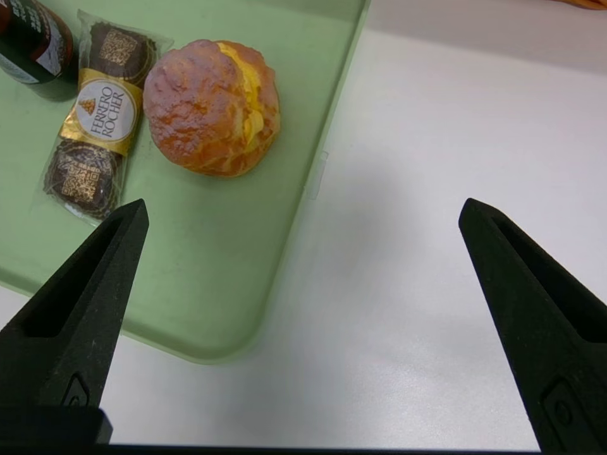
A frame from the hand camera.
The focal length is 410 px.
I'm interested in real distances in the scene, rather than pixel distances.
pixel (316, 175) distance from pixel (100, 357): 187 mm
camera-to-pixel (604, 188) distance: 240 mm
distance camera to pixel (8, 172): 261 mm
distance camera to pixel (397, 109): 254 mm
farther from viewpoint pixel (100, 357) vs pixel (380, 50): pixel (380, 50)
depth reading for pixel (316, 175): 251 mm
